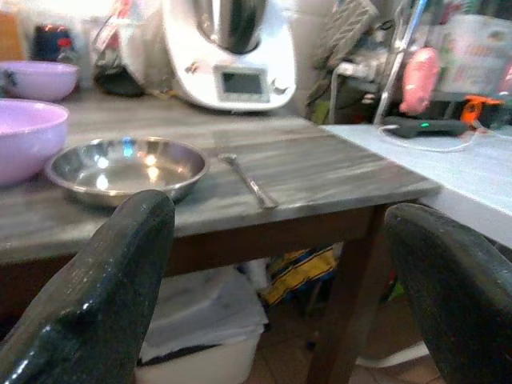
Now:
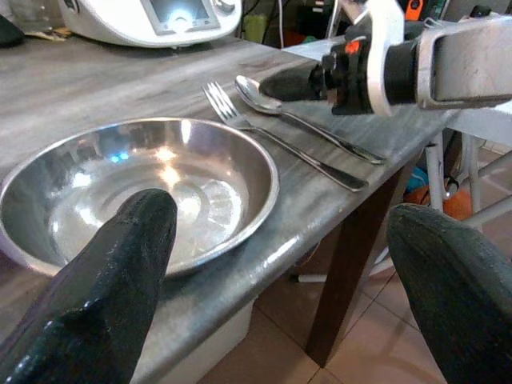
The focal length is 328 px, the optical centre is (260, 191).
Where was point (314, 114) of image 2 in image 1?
[289, 165]
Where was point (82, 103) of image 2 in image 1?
[146, 131]
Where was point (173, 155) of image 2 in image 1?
[163, 161]
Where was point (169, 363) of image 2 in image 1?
[84, 242]
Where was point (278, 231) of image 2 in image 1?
[191, 211]
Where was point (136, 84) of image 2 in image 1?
[187, 127]
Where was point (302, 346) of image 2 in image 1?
out of view
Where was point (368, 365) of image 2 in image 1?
out of view
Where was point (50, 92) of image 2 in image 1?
[134, 123]
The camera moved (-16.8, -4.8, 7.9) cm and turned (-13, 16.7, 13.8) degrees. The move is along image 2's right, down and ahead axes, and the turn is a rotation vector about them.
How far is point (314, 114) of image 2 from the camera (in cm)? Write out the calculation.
In image 1: (289, 165)
Lens distortion: small
With the camera's turn undone = (289, 165) rotated by (13, -16.7, -13.8) degrees = (175, 92)
Shift in x = 175 - 314 = -139 px
Pixels from centre = 175 - 260 = -85 px
Depth = (focal length · move right - pixels from centre · move ahead) / shift = (328 · (-16.8) - (-85) · 7.9) / (-139) = (-5510.4 - (-671.5)) / (-139) = -4838.9 / (-139) = 34.8 cm
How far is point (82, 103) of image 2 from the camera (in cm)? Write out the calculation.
In image 1: (146, 131)
Lens distortion: small
With the camera's turn undone = (146, 131) rotated by (13, -16.7, -13.8) degrees = (-15, 82)
Shift in x = -15 - 82 = -97 px
Pixels from centre = -15 - 260 = -275 px
Depth = (focal length · move right - pixels from centre · move ahead) / shift = (328 · (-16.8) - (-275) · 7.9) / (-97) = (-5510.4 - (-2172.5)) / (-97) = -3337.9 / (-97) = 34.4 cm
